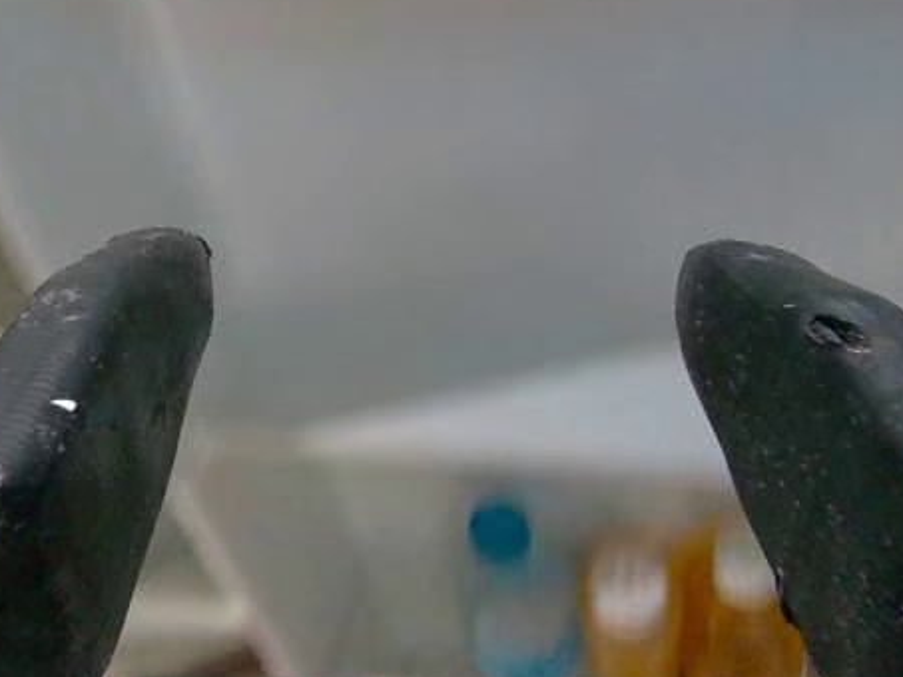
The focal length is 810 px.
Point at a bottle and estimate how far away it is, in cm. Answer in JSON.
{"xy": [525, 628], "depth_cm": 45.7}
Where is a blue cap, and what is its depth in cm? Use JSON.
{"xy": [497, 522], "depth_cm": 41.9}
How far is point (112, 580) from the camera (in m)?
0.071
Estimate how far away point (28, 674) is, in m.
0.061
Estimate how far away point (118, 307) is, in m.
0.074
